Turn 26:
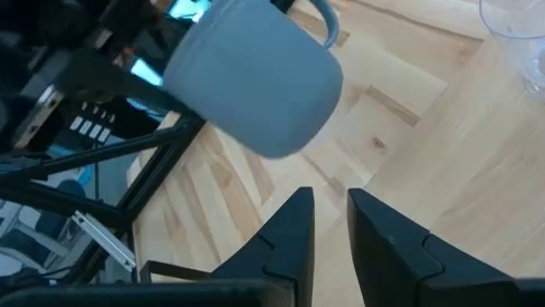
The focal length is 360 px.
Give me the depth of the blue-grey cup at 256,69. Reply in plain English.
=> About 8.0 inches from the camera.
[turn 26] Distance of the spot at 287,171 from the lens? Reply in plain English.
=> It's roughly 19.0 inches from the lens.
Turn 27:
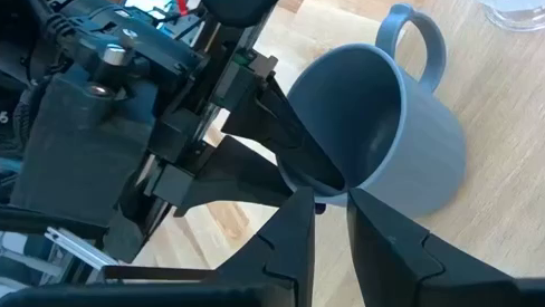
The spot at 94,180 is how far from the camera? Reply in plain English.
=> The spot at 94,180 sits about 5.2 inches away.
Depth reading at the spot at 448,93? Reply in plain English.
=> It's about 9.4 inches away.
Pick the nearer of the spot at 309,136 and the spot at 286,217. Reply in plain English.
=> The spot at 286,217 is nearer.
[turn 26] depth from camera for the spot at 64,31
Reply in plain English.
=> It's roughly 8.4 inches from the lens.
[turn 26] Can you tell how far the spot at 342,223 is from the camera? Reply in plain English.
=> The camera is 12.9 inches from the spot at 342,223.
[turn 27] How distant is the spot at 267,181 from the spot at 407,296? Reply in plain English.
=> About 5.4 inches apart.
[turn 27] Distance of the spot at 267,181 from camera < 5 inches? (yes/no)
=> no
